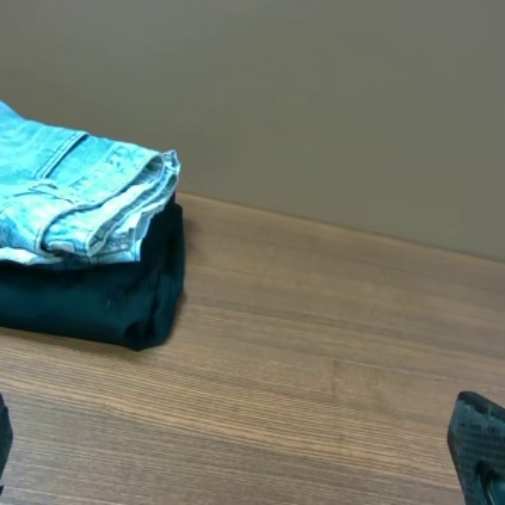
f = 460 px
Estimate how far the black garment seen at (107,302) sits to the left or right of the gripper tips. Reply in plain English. 3.7 inches to the left or so.
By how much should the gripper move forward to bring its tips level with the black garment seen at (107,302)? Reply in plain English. Still 8.6 inches.
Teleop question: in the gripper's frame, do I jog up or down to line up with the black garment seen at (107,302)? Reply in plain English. You'd move down.
